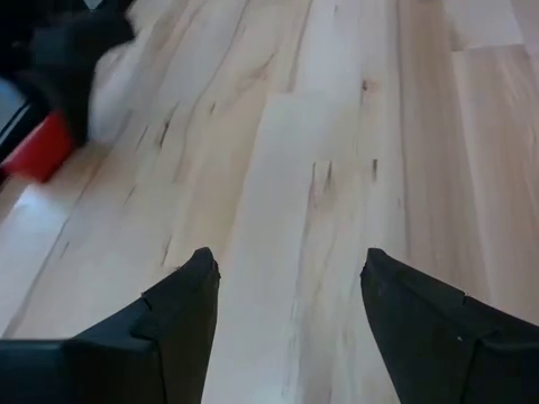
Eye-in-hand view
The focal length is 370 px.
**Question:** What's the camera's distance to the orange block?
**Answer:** I'd estimate 29.1 centimetres.

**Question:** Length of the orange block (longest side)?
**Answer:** Roughly 5.2 centimetres.

